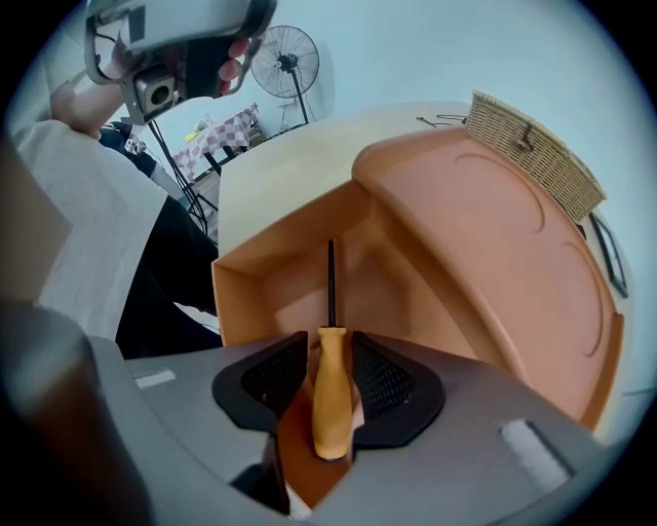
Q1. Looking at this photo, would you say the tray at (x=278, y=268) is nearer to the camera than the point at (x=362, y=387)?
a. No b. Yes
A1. a. No

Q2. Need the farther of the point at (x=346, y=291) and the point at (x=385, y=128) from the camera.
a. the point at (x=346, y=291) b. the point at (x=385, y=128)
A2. b. the point at (x=385, y=128)

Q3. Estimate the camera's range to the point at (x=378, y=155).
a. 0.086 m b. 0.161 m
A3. a. 0.086 m

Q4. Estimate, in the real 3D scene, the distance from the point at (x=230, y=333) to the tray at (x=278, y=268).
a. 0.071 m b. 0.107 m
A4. a. 0.071 m

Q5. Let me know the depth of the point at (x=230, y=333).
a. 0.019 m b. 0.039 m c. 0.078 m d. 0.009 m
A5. c. 0.078 m

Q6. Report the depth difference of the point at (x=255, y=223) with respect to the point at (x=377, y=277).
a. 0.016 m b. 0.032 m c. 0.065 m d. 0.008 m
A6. c. 0.065 m

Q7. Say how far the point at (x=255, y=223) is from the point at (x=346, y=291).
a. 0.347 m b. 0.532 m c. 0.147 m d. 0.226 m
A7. c. 0.147 m

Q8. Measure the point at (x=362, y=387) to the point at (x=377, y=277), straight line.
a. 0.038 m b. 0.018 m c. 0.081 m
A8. c. 0.081 m

